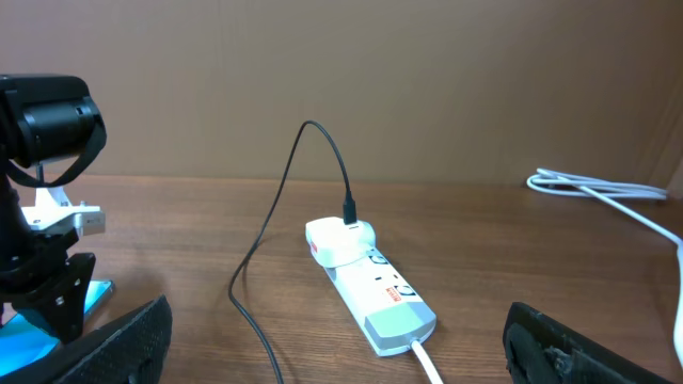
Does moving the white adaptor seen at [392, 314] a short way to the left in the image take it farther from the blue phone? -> no
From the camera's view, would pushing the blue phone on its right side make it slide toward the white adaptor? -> no
